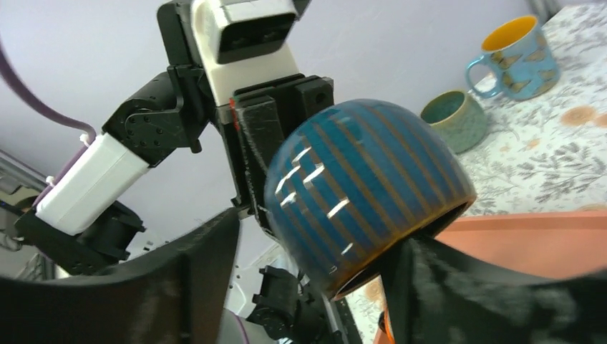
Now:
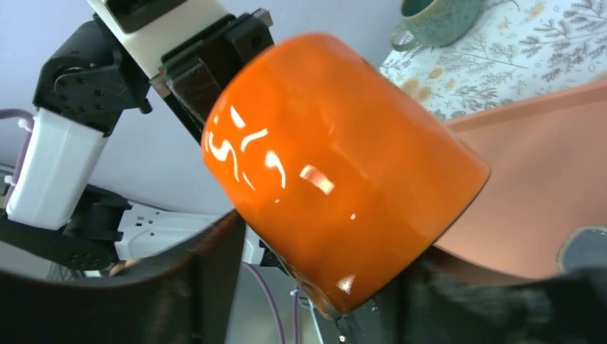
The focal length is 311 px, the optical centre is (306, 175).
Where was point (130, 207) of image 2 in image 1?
[144, 230]
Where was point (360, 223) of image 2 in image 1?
moved
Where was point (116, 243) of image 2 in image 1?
[120, 261]
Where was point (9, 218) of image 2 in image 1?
[37, 214]
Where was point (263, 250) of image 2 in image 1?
[254, 306]
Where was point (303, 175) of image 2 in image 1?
moved
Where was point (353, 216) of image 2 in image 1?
moved
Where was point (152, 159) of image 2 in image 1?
[162, 192]
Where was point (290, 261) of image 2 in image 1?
on the gripper
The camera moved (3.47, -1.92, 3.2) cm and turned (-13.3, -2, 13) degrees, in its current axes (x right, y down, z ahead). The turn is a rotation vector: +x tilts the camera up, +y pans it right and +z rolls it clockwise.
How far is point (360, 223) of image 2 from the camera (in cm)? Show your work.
Same point in image 1: it moved, so can't triangulate
Depth ~ 8.7 cm
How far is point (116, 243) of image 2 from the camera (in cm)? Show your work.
Same point in image 1: (120, 261)
Lens distortion: small
Corrected for the turn = (120, 261) rotated by (13.3, 2, -13) degrees = (157, 222)
Parallax in x = 157 - 116 = 41 px
Pixels from centre = 157 - 306 = -149 px
Depth = (focal length * move right - pixels from centre * move ahead) / parallax = (311 * 3.47 - (-149) * 3.2) / 41 = (1079.17 - (-476.8)) / 41 = 1555.97 / 41 = 38.0 cm
